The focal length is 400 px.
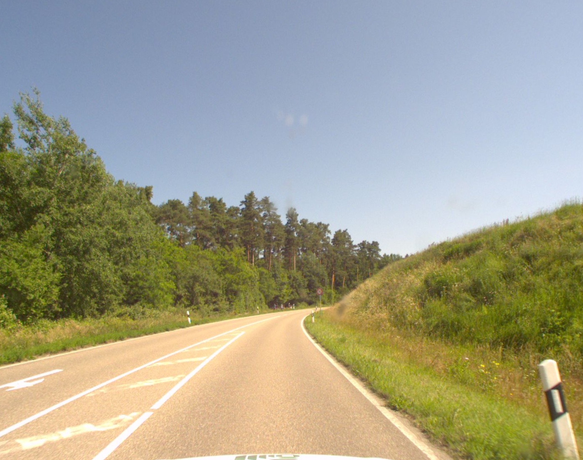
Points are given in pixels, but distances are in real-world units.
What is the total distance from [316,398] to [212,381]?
7.67ft

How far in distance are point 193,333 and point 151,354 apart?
885cm

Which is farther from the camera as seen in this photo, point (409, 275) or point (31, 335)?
point (409, 275)

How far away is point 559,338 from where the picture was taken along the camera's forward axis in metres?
12.0

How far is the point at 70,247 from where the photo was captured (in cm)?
2482

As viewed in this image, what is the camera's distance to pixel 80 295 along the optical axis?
85.1 feet

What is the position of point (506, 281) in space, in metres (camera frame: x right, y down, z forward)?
(9.03, 2.26, 17.73)

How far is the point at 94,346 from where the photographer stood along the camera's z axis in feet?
45.7

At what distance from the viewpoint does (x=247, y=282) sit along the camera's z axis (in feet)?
185

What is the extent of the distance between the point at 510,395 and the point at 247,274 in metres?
51.4

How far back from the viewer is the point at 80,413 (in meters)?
5.12

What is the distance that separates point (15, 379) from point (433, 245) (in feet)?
104

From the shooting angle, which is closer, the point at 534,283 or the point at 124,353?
the point at 124,353

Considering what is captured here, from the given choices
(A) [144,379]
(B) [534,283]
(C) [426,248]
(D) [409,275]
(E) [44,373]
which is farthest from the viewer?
(C) [426,248]

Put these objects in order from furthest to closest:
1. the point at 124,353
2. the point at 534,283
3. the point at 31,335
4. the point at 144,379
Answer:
the point at 31,335, the point at 534,283, the point at 124,353, the point at 144,379

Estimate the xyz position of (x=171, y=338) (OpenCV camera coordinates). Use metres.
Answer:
(-5.45, 4.81, 17.28)

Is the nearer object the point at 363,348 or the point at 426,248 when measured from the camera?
the point at 363,348

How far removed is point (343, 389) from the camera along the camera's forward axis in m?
6.84

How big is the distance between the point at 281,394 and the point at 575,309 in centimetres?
1098

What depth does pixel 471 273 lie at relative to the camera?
20.7 metres

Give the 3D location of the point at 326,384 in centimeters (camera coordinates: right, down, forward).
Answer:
(65, 289, 733)

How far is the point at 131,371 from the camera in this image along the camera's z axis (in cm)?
861

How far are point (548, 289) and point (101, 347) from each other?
652 inches
